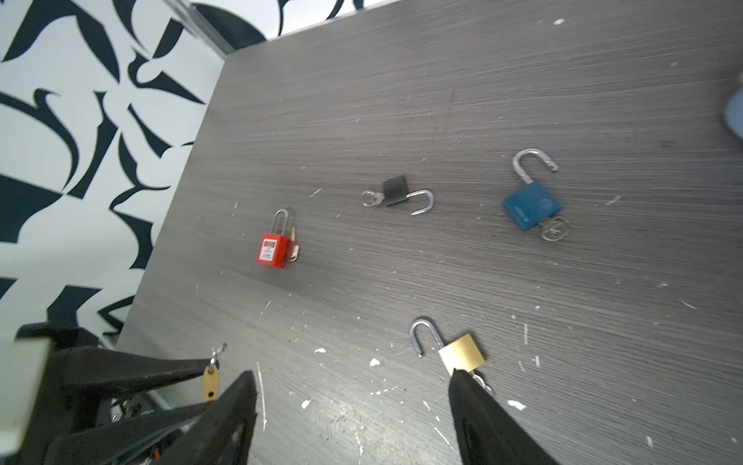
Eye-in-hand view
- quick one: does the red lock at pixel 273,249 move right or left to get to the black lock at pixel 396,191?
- Right.
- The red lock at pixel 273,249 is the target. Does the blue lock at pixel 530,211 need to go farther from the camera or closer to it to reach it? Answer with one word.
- Farther.
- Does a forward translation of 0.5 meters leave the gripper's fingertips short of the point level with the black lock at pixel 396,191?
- No.
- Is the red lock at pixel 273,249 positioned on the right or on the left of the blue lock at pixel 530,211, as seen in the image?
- Left.
